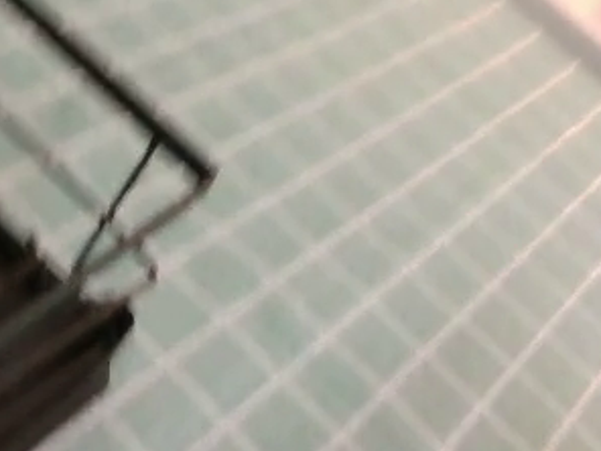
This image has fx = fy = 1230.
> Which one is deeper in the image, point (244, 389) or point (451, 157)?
point (451, 157)
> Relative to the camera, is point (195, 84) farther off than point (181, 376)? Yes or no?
yes
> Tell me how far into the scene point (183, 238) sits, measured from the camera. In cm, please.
approx. 67.2 centimetres
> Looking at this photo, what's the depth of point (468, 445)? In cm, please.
approx. 67.1 centimetres
